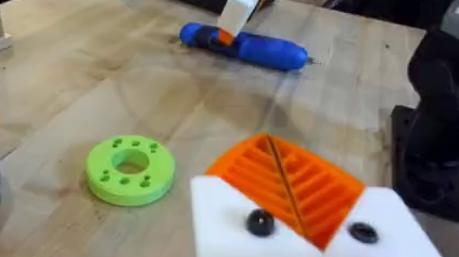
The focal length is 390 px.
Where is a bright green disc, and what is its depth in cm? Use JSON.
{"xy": [129, 163], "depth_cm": 41.1}
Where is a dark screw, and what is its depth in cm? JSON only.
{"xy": [259, 219], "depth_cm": 10.5}
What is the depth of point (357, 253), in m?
0.099
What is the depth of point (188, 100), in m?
0.531
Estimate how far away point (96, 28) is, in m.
0.692
